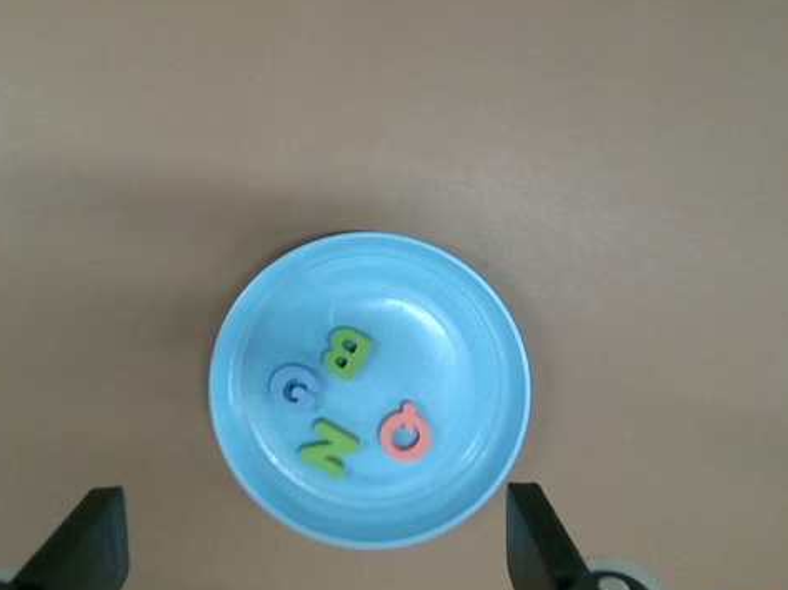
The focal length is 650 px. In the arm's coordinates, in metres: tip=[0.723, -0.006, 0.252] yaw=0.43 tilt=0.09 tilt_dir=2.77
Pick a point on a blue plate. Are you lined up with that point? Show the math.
Blue plate: at (372, 384)
Where the gripper would land: (362, 335)
Error right in the image ≈ 0.006 m
Error up in the image ≈ -0.032 m
Image right, in the arm's axes = (cos(yaw), sin(yaw)) = (cos(0.43), sin(0.43)) = (0.909, 0.417)
Image up, in the arm's axes = (-sin(yaw), cos(yaw)) = (-0.417, 0.909)
Move = error right × image right + error up × image up = 0.006 × (0.909, 0.417) + (-0.032) × (-0.417, 0.909) = (0.019, -0.027) m
New position = tip + move = (0.723, -0.006) + (0.019, -0.027) = (0.742, -0.033) m
Distance to move = √(0.019² + (-0.027)²) = 0.033 m
Lined up (within 0.02 m)? 0.033 ≥ 0.02, so no
